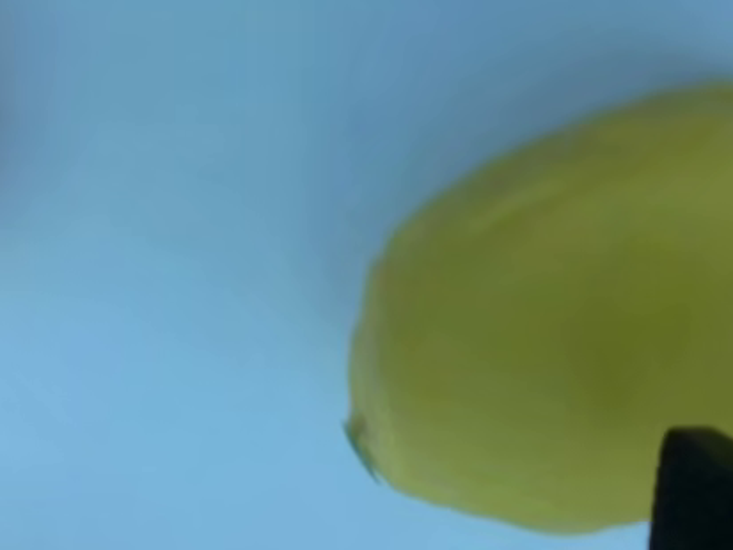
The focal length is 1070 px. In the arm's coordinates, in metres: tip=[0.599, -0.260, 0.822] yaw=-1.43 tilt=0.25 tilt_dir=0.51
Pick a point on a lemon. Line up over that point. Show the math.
Lemon: pixel (588, 298)
Where the gripper would land: (288, 305)
Offset right in the image ≈ 0.041 m
Offset up in the image ≈ 0.015 m
Image right, in the arm's axes = (cos(yaw), sin(yaw)) = (cos(-1.43), sin(-1.43)) = (0.140, -0.990)
Image up, in the arm's axes = (-sin(yaw), cos(yaw)) = (0.990, 0.140)
Move = offset right × image right + offset up × image up = 0.041 × (0.140, -0.990) + 0.015 × (0.990, 0.140) = (0.021, -0.038) m
Target = tip + move = (0.599, -0.260) + (0.021, -0.038) = (0.620, -0.298) m
Length of the move = √(0.021² + (-0.038)²) = 0.043 m
Lined up to begin with (within 0.02 m)? 0.043 ≥ 0.02, so no
